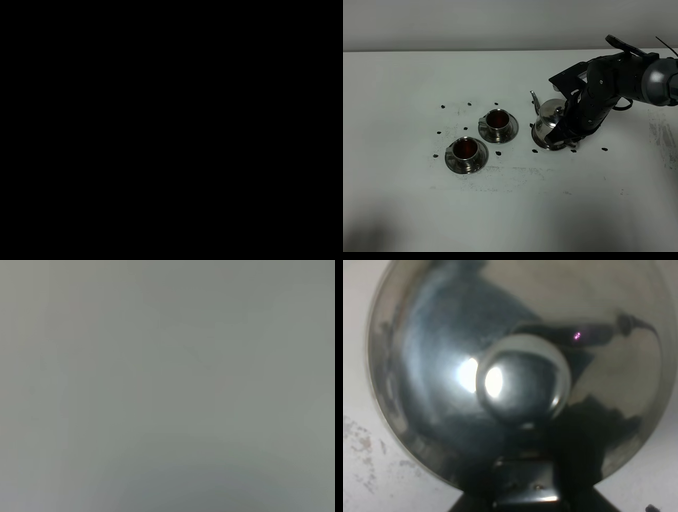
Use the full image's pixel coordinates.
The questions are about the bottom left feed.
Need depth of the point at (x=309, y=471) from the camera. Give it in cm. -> 34.9 centimetres
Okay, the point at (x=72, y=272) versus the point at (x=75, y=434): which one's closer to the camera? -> the point at (x=75, y=434)
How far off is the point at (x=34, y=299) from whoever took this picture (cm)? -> 43.6 centimetres
